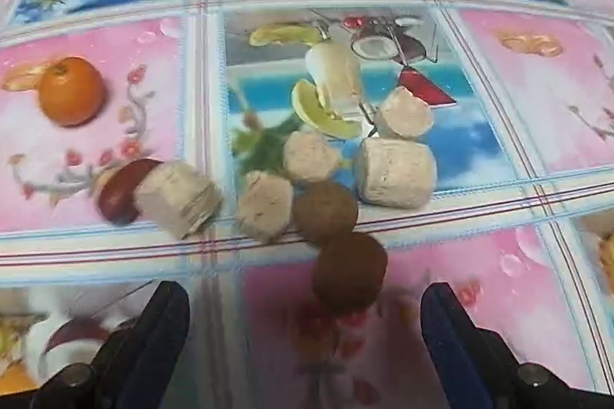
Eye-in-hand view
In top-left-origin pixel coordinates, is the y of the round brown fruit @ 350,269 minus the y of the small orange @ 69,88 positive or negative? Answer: positive
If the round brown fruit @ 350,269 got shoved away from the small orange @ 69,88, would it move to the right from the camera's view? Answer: yes
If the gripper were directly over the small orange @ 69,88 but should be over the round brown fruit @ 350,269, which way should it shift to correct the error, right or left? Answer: right
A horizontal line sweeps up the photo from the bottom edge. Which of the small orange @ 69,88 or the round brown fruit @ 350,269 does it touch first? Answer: the round brown fruit
